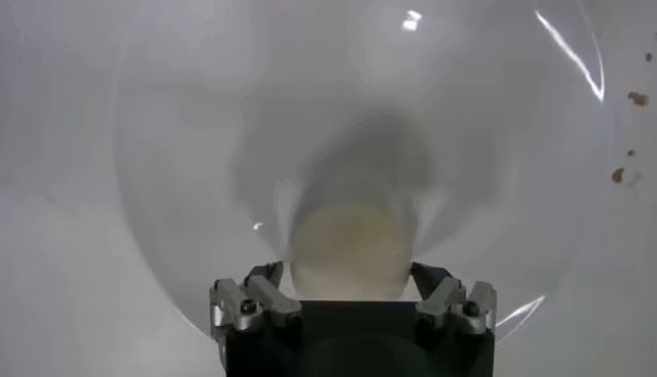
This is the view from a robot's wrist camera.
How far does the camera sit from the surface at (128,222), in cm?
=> Looks like 23.0 cm.
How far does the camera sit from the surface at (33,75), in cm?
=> Looks like 22.3 cm.
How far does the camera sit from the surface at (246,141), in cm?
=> Looks like 22.8 cm.
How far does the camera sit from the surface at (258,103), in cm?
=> Looks like 22.6 cm.
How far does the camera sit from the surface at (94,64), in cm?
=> Looks like 22.4 cm.
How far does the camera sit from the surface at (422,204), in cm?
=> Looks like 24.0 cm.
